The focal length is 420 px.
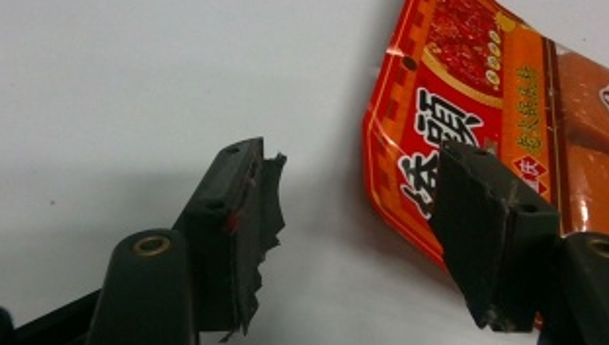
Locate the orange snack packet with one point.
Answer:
[531, 121]

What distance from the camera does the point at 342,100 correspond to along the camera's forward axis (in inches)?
7.13

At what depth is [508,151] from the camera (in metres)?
0.181

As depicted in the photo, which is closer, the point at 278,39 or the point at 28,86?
the point at 28,86

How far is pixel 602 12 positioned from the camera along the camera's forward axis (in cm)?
31.4

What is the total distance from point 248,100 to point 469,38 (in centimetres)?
13.0

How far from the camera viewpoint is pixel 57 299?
4.41 inches

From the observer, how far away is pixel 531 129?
19.0cm

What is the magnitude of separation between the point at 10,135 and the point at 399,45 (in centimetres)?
15.6

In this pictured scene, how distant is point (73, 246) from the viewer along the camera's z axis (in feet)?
0.392

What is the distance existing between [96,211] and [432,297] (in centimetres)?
11.2

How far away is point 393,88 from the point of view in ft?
0.588

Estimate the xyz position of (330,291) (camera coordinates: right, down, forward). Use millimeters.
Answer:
(8, 38, 136)

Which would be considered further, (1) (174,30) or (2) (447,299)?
(1) (174,30)

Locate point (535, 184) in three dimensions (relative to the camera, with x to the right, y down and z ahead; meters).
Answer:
(0.095, 0.005, 0.172)

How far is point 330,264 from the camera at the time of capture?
14.1 cm

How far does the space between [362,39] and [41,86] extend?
0.454 feet
